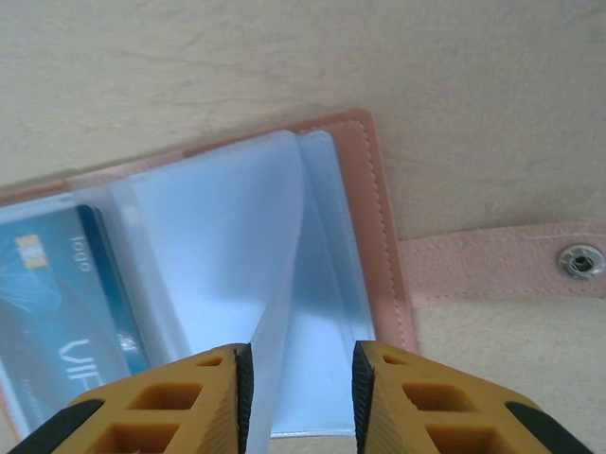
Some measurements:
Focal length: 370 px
How far is the wallet at column 389, row 246 from where the picture was taken? A rough figure will do.

11 cm

Report the depth value at point column 415, row 113. A rough figure will do.

11 cm

Tell me how far into the scene point column 577, row 212 sits, measured from the camera. A rough figure will do.

11 cm

In this image, is point column 79, row 233 over 7 cm away from the camera?

Yes

I'd like the distance from the camera to point column 211, row 142. A rough figure will do.

12 cm

Which is further into the scene, point column 50, row 325 or point column 472, row 278?

Point column 50, row 325

